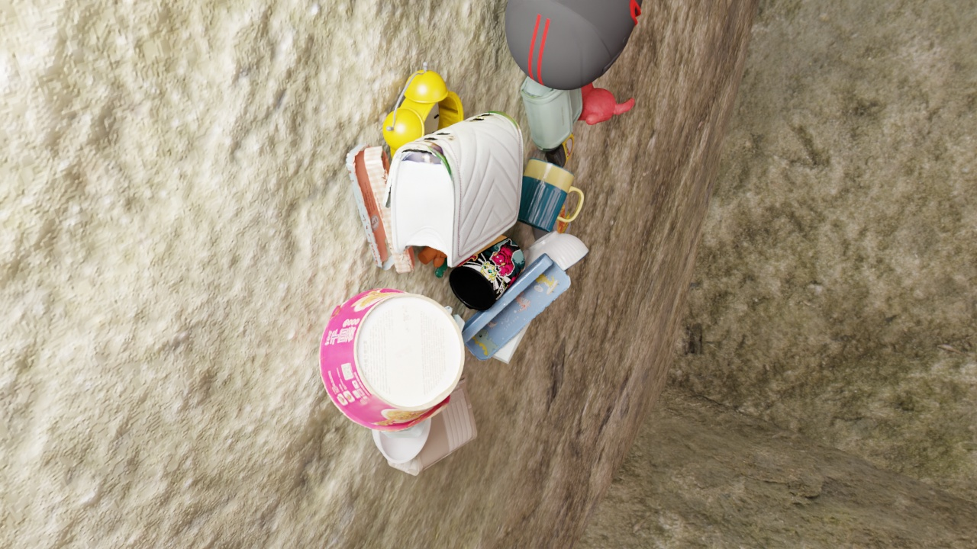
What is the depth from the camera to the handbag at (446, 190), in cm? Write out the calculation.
Edges: (454, 124), (454, 267)
True size parallel to the image plane ~ 17.0 cm
Size in pixels = 267 - 124 = 143 px
Focal length ~ 700 px
Distance from the camera = focal length * true size / size in pixels = 700 * 17.0 / 143 = 83.2 cm
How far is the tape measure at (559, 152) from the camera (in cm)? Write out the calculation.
Edges: (545, 158), (574, 139)
True size parallel to the image plane ~ 6.3 cm
Size in pixels = sqrt((574 - 545)**2 + (158 - 139)**2) = 35 px
Distance from the camera = focal length * true size / size in pixels = 700 * 6.3 / 35 = 126.0 cm
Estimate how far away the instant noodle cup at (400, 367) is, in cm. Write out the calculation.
Edges: (319, 359), (464, 359)
True size parallel to the image plane ~ 17.5 cm
Size in pixels = 464 - 319 = 145 px
Distance from the camera = focal length * true size / size in pixels = 700 * 17.5 / 145 = 84.5 cm
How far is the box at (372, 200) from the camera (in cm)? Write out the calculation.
Edges: (363, 144), (398, 272)
True size parallel to the image plane ~ 16.0 cm
Size in pixels = sqrt((398 - 363)**2 + (272 - 144)**2) = 133 px
Distance from the camera = focal length * true size / size in pixels = 700 * 16.0 / 133 = 84.2 cm
